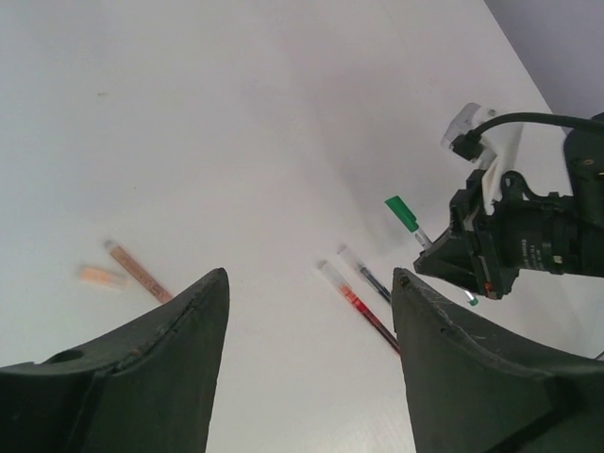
more distant: the short orange-red cap at 101,276 or the spot at 109,427 ... the short orange-red cap at 101,276
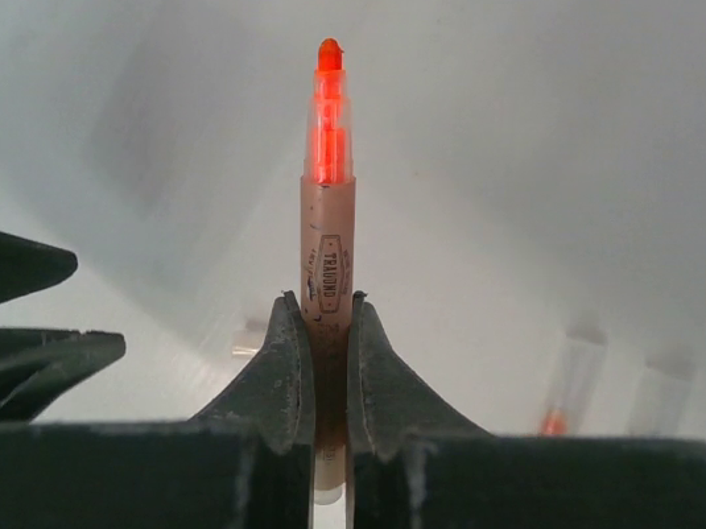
more distant: the spot at 172,1 or the red pen at 327,178 ... the spot at 172,1
